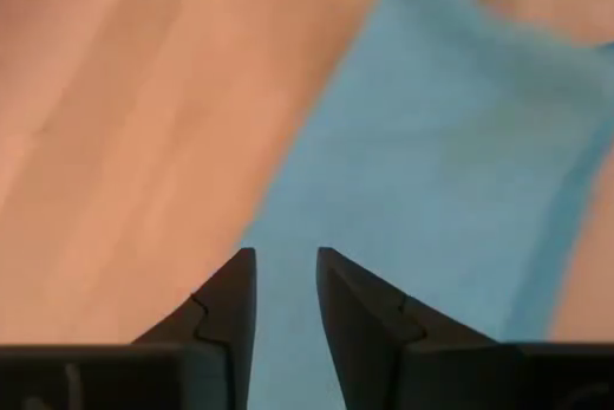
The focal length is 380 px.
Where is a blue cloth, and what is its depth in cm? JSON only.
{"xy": [451, 145], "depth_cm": 21.0}
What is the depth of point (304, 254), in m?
0.20
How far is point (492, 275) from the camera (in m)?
0.19
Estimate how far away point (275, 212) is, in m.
0.20
